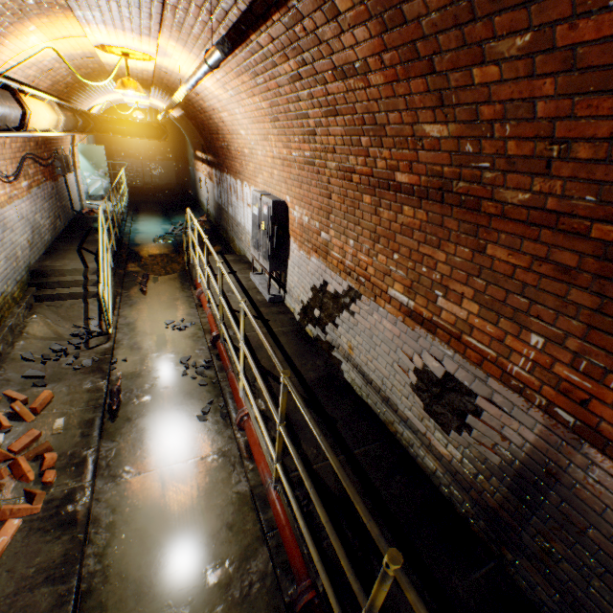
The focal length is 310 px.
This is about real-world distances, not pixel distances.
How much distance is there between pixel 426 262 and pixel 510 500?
6.26 ft

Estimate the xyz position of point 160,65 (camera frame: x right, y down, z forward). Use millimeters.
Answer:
(-2642, -4356, 5543)

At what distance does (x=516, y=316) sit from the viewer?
2025mm

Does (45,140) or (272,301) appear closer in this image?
(272,301)

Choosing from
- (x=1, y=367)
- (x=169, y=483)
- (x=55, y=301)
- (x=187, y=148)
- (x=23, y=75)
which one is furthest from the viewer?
(x=187, y=148)

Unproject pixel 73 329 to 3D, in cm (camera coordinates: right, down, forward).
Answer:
(-449, 45, 590)

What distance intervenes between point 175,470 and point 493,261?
413cm

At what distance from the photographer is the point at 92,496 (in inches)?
135

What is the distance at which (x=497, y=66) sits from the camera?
56.7 inches

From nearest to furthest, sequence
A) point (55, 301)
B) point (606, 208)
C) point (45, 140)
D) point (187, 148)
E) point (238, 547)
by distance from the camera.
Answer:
1. point (606, 208)
2. point (238, 547)
3. point (55, 301)
4. point (45, 140)
5. point (187, 148)

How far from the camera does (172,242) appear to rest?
39.6ft

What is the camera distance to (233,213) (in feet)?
30.3

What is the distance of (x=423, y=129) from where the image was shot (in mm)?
2082

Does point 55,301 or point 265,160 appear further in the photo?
point 55,301

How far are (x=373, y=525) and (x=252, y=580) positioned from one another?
7.87 ft

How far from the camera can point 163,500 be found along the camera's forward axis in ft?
11.5

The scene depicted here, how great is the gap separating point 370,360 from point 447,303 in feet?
4.58

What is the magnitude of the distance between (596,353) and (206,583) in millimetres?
3657

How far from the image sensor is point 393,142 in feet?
7.94

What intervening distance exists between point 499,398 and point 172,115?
1528 centimetres

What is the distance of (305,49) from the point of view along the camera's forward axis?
245 centimetres

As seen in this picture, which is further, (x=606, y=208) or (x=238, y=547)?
(x=238, y=547)

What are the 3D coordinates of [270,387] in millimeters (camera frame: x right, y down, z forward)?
(-459, 1034, 3914)
